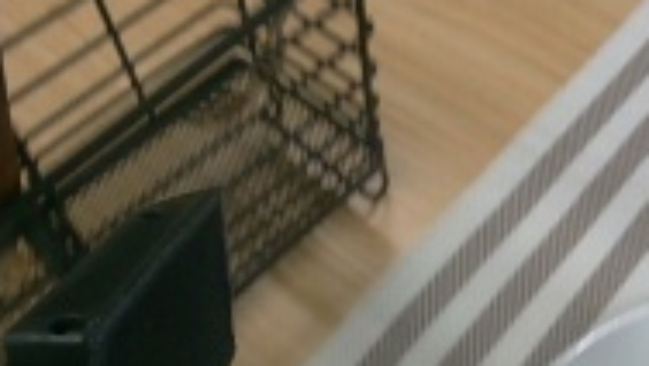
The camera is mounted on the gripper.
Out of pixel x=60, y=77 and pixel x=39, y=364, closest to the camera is pixel x=39, y=364.
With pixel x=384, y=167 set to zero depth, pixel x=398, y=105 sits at 46 mm.
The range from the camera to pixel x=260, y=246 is 293 mm.
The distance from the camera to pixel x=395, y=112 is 328 mm.
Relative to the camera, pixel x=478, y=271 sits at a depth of 276 mm.
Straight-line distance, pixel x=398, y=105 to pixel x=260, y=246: 90 mm.
